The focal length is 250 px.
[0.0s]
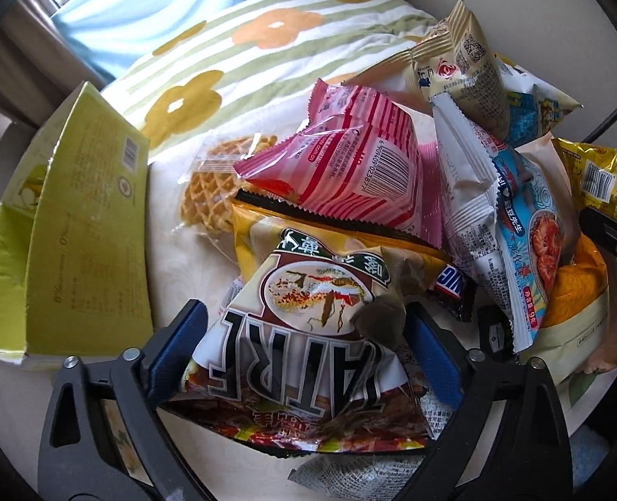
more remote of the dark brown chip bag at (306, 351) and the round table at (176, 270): round table
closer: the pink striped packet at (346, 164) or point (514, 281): point (514, 281)
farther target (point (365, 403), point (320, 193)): point (320, 193)
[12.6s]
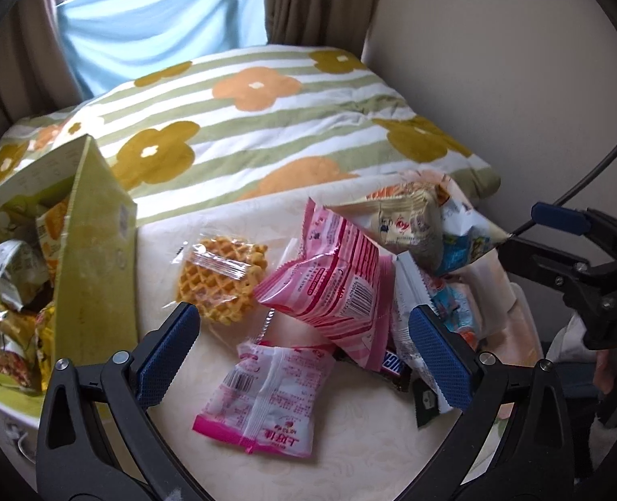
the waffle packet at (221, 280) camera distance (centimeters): 18.8
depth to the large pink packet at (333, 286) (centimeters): 15.9
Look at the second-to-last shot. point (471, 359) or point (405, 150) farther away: point (405, 150)
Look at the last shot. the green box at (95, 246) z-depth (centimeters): 13.4
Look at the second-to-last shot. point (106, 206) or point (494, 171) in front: point (494, 171)
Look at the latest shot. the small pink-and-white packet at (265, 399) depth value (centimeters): 15.8
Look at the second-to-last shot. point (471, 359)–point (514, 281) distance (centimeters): 3.6
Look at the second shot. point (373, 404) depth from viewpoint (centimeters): 17.8
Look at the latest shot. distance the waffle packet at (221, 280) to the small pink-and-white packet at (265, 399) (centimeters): 9.9
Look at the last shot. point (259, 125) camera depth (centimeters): 57.2
